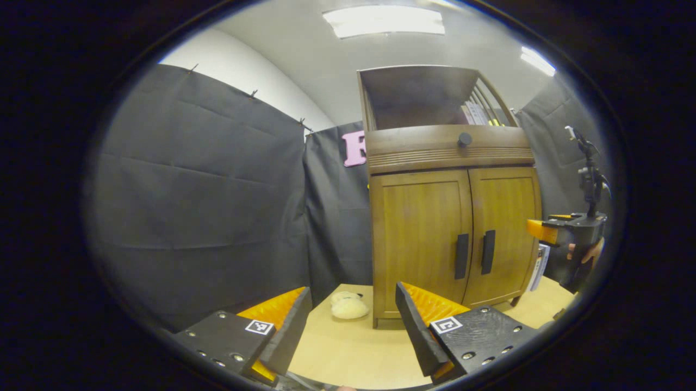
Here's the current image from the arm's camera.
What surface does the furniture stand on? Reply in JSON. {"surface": "light wooden tabletop"}
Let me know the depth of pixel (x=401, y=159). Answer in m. The depth is 0.538 metres.
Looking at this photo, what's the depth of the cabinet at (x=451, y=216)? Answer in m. That's 0.469 metres.
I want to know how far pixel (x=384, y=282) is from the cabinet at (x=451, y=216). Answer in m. It comes to 0.325 metres.
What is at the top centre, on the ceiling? A bright ceiling light
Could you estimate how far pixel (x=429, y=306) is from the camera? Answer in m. It's 0.098 metres away.
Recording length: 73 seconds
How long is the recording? The recording is 73 seconds long.
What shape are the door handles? They are long, upright rectangular bars.
